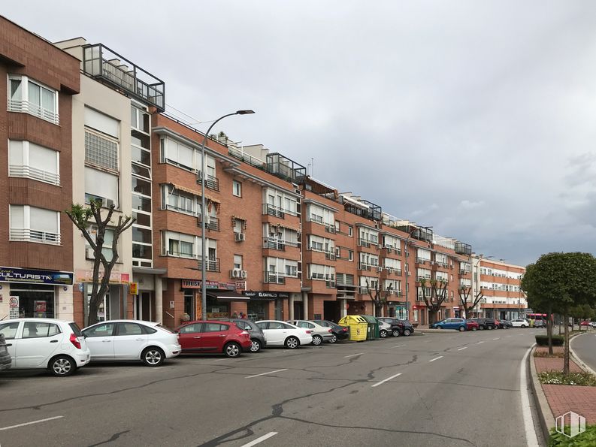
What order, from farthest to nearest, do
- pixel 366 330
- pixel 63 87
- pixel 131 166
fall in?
pixel 366 330 → pixel 131 166 → pixel 63 87

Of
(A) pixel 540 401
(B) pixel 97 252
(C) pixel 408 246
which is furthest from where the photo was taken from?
(C) pixel 408 246

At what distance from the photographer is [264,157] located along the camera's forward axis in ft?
175

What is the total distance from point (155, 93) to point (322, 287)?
83.2 ft

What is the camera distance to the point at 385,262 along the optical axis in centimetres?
7088

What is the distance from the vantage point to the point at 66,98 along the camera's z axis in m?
26.5

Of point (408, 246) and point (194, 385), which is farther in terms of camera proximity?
point (408, 246)

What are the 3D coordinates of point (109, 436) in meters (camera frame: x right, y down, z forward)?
(-2.53, 2.87, 8.04)

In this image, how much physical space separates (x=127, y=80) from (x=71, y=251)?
11.0 meters

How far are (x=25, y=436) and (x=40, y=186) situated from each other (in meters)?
18.0

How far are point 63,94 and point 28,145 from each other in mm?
3523

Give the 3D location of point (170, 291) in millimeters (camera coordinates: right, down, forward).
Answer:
(-7174, 3798, 33594)

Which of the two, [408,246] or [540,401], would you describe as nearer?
[540,401]

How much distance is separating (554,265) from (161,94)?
25.8 m

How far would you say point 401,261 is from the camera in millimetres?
76062

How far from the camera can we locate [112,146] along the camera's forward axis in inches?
1156

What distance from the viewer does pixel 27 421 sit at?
9258mm

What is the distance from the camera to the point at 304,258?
52000 mm

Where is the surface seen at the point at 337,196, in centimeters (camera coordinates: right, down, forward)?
(402, -278, 6150)

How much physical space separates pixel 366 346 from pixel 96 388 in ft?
61.7

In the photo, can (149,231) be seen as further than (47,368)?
Yes

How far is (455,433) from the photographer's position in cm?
853

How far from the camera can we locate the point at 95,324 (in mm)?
18641
